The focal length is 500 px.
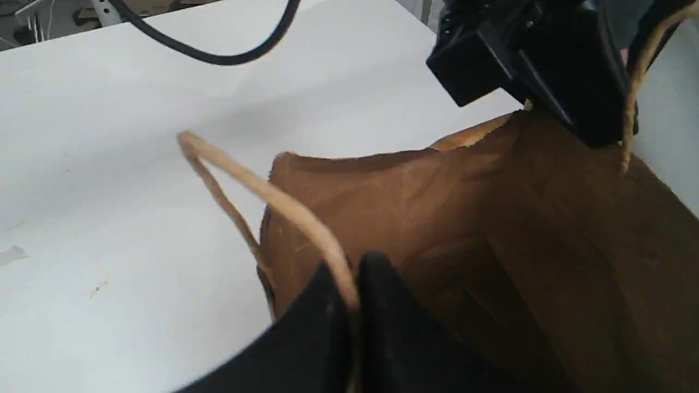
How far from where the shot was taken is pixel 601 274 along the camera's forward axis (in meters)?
0.252

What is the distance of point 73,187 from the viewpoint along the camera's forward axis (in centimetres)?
61.9

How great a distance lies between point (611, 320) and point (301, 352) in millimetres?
224

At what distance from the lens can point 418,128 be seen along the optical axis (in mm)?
653

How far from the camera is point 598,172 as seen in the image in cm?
25.0

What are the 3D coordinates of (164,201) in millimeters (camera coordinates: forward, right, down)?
(592, -217, 5)

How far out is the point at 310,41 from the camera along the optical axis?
81.6 cm

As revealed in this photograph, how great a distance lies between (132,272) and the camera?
52.8cm

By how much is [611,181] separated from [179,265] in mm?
425

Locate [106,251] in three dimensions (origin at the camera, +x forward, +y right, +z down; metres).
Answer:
(0.549, -0.263, 0.059)

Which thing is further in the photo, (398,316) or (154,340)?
(154,340)

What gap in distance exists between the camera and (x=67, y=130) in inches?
27.36

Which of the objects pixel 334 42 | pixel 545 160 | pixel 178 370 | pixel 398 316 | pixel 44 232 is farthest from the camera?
pixel 334 42

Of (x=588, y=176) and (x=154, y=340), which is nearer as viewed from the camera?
(x=588, y=176)

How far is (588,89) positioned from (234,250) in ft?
1.311

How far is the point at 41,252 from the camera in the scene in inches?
21.84

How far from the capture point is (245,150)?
645 mm

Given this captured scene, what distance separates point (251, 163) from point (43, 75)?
1.396ft

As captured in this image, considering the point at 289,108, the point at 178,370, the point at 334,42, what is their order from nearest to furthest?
the point at 178,370
the point at 289,108
the point at 334,42

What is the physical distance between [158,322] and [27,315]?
0.137 meters

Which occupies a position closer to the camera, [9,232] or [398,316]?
[398,316]

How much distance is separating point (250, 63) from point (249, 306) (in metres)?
0.438

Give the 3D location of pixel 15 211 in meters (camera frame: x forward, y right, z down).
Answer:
(0.598, -0.394, 0.017)
